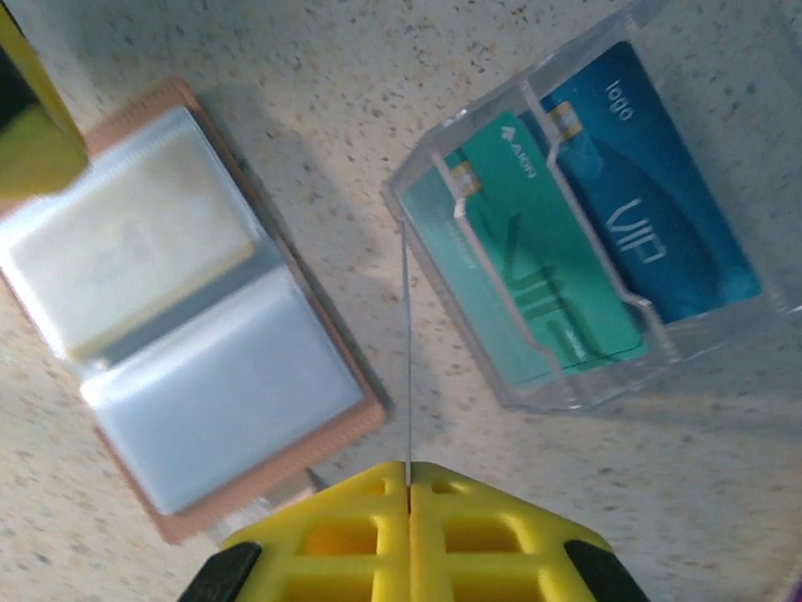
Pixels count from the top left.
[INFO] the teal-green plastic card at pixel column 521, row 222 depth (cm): 16
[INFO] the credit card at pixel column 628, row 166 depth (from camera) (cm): 15
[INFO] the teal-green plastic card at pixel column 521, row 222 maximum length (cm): 9
